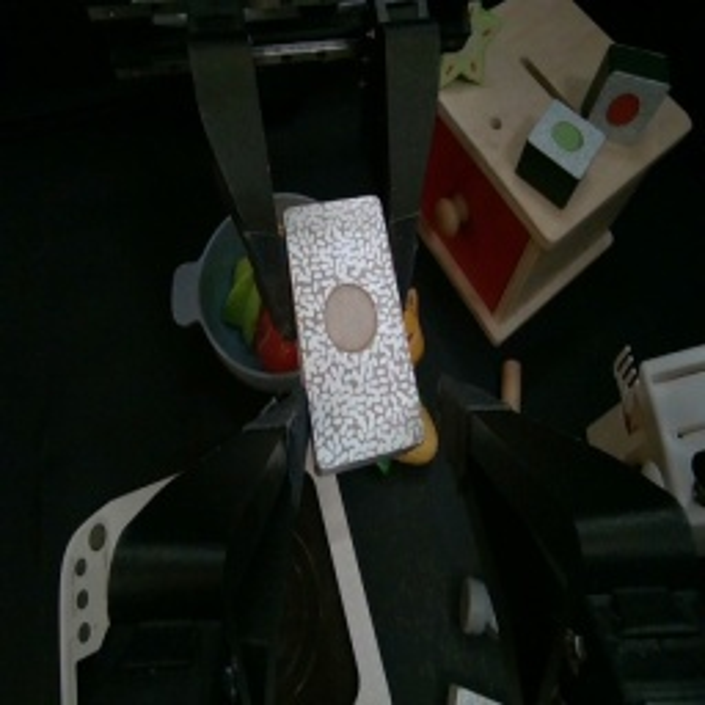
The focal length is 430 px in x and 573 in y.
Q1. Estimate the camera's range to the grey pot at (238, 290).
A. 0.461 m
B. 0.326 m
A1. B. 0.326 m

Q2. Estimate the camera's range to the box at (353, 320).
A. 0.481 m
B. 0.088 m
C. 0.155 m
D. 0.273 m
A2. C. 0.155 m

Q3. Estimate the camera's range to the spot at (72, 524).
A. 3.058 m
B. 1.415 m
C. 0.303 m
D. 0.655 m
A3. C. 0.303 m

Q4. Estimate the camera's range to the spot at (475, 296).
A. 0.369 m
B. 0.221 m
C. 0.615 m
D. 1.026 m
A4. A. 0.369 m

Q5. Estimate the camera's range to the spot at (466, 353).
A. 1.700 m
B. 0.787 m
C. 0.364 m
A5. C. 0.364 m

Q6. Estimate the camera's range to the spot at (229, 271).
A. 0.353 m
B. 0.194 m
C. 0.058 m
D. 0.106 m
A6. A. 0.353 m

